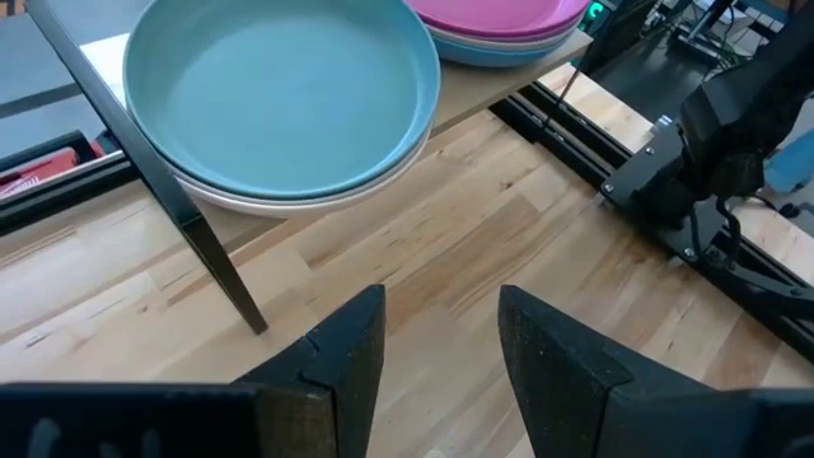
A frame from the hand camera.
The end effector points straight at the plate @ column 281, row 88 after shifting 0.094m left and 0.053m up.
